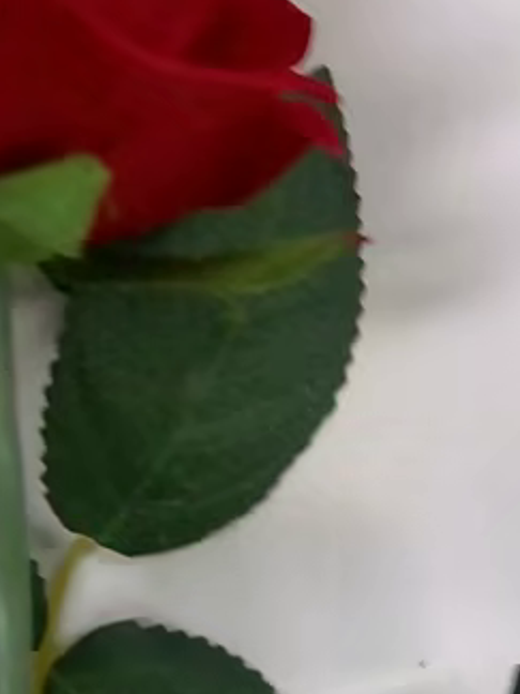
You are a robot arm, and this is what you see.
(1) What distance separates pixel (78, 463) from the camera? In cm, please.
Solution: 11.6cm
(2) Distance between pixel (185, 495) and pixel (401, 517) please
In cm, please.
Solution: 3.1cm
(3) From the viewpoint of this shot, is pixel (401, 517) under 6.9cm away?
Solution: no
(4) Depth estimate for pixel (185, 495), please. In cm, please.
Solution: 12.2cm
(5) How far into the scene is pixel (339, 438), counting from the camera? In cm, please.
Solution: 12.6cm
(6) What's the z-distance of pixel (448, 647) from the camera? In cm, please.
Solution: 12.7cm
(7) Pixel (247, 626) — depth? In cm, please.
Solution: 12.8cm
